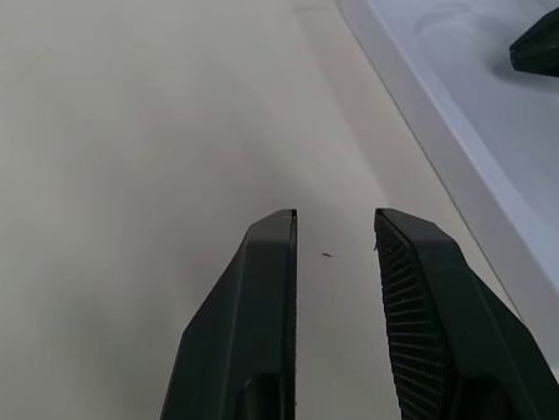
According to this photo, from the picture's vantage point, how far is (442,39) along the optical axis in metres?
0.208

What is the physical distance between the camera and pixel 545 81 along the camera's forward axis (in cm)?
20.1

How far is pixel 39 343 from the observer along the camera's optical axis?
0.127 m

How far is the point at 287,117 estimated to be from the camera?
0.589 ft

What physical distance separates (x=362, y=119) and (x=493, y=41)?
0.266ft

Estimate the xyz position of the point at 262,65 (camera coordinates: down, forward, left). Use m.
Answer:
(-0.058, 0.194, 0.007)

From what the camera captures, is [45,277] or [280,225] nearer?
[280,225]

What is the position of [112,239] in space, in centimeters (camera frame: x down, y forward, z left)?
(0.8, 14.5, 4.9)

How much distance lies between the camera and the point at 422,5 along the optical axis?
21.4 centimetres

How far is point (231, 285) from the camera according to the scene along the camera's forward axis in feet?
0.233

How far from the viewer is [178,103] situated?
17.8cm

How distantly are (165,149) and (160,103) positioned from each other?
2.2 cm

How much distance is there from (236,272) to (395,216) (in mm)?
34

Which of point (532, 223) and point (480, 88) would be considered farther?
point (480, 88)

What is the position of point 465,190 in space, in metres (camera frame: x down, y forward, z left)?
(-0.006, 0.161, -0.062)

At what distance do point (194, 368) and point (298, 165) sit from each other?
4.45 inches

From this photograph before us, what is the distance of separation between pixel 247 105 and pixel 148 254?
0.227 ft

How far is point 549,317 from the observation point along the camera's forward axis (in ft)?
0.445

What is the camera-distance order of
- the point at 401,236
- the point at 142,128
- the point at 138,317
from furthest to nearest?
the point at 142,128 > the point at 138,317 > the point at 401,236

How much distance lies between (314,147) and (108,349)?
9.3cm

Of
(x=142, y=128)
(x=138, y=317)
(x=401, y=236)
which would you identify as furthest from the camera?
(x=142, y=128)

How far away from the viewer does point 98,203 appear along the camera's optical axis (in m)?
0.151

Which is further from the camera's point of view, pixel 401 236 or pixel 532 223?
pixel 532 223
